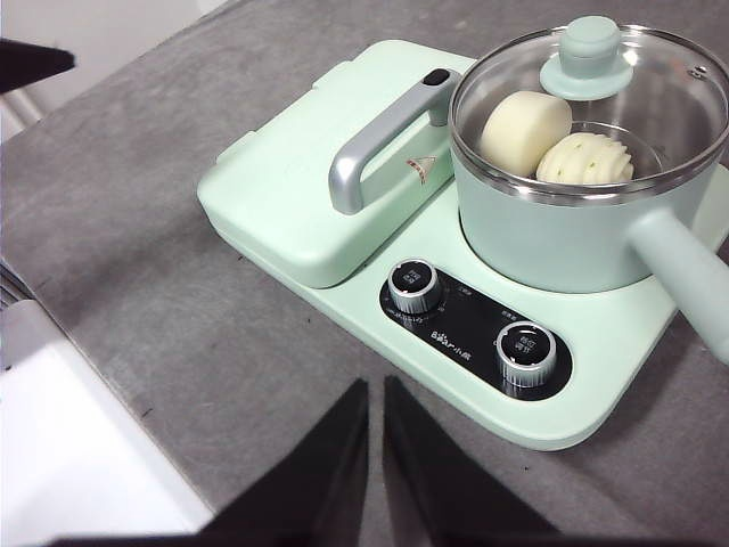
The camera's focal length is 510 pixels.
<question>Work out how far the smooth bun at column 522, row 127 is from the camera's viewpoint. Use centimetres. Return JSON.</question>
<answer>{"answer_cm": 32.6}</answer>
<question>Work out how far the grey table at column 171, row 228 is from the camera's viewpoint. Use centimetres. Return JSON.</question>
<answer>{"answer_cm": 53.4}</answer>
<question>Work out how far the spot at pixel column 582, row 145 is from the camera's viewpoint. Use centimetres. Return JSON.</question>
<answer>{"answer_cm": 30.9}</answer>
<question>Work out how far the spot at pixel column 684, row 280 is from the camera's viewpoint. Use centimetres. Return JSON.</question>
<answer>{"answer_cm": 24.8}</answer>
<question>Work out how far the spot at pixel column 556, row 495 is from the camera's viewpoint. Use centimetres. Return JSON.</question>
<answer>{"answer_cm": 30.8}</answer>
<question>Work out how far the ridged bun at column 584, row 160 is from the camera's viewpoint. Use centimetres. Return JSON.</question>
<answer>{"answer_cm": 30.2}</answer>
